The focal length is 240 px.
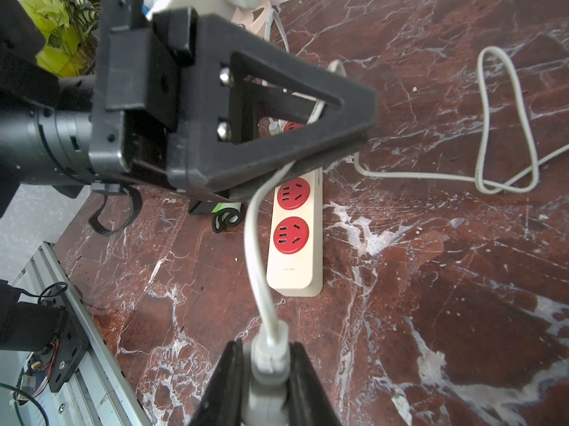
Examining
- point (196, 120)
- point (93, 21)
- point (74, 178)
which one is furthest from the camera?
point (93, 21)

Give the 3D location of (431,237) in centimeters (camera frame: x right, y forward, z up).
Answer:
(12.2, 21.5, -1.9)

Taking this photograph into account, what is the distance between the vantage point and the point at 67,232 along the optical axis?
523mm

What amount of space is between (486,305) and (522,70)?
212 millimetres

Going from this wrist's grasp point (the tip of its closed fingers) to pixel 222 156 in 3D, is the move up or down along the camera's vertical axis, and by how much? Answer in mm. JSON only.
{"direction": "up", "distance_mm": 73}

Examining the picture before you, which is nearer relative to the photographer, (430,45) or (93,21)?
(430,45)

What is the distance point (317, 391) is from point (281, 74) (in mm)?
109

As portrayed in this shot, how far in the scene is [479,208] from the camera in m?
0.21

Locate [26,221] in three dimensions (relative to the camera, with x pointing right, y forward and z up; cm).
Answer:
(-62.8, 52.5, -1.9)

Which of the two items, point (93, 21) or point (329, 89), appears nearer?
point (329, 89)

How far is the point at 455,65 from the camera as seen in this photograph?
282 mm

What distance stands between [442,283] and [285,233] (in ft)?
0.43

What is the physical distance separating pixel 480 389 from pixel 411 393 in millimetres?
39

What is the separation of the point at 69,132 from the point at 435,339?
0.845ft

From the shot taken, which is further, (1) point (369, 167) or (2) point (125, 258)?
(2) point (125, 258)

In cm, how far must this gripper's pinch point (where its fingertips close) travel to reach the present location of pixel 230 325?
17.5

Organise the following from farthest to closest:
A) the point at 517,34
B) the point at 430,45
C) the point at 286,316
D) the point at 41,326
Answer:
the point at 41,326 > the point at 430,45 > the point at 517,34 > the point at 286,316

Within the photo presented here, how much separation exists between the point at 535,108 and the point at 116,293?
1.739 ft

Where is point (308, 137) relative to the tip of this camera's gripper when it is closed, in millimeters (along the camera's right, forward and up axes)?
(19, 12, 82)

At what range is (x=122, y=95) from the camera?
8.1cm

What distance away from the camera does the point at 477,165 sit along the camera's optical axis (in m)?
0.23

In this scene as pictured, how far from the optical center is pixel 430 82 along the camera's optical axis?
0.939 feet

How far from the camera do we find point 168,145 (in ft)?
0.32

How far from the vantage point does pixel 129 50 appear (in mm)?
82

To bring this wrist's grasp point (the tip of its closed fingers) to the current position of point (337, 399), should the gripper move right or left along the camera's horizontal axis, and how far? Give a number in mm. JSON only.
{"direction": "right", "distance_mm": 48}

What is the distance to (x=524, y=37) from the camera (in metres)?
0.26

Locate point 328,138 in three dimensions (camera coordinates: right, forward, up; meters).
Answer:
(0.019, 0.108, 0.030)
